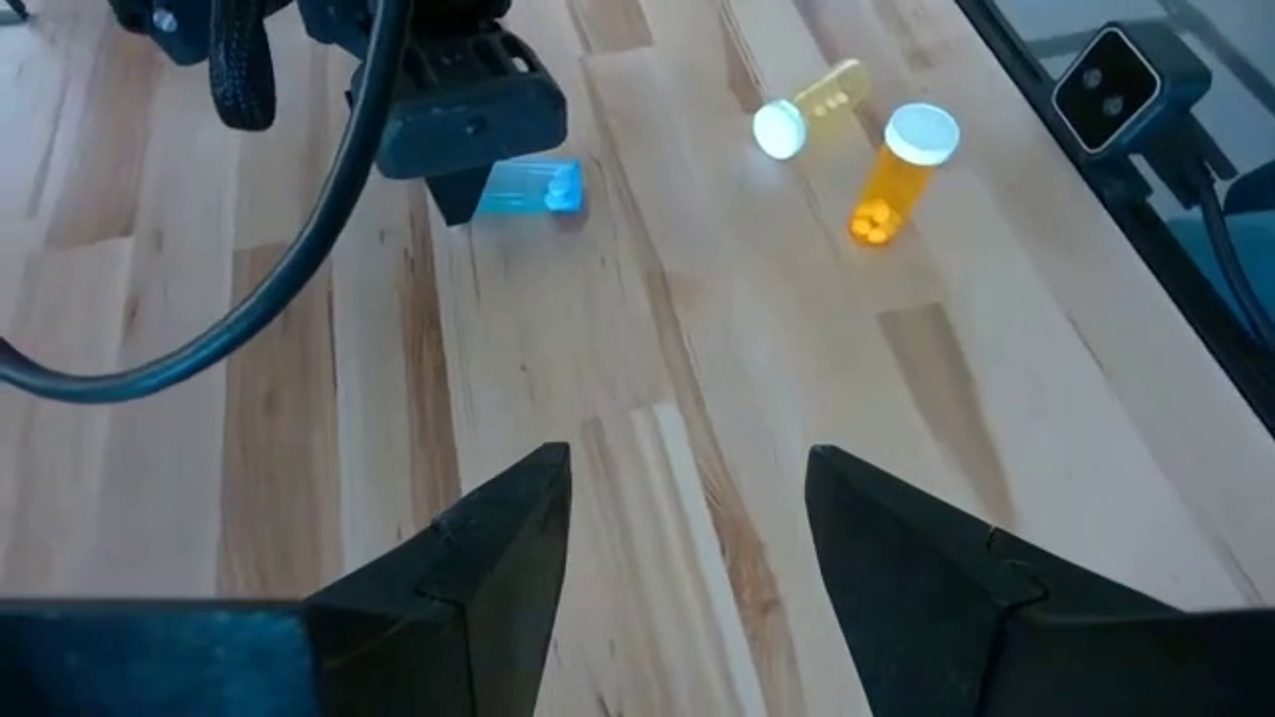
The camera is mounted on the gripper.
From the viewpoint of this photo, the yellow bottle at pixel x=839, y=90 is 0.325 m away.
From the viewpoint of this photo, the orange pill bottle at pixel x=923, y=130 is 0.248 m away.
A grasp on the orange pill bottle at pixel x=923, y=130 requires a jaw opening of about 0.023 m.
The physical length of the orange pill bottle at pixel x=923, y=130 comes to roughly 0.065 m.
